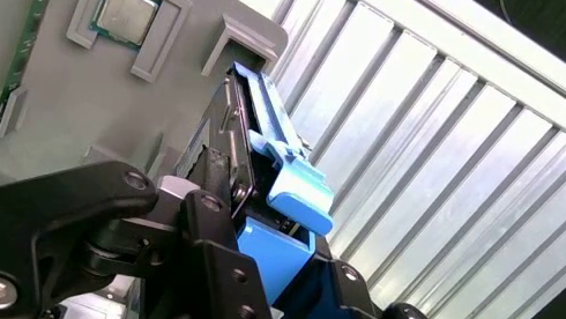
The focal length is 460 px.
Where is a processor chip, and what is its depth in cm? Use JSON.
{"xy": [125, 13], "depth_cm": 30.0}
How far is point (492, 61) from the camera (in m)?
0.33
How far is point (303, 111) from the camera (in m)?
0.35
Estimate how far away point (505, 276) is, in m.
0.43
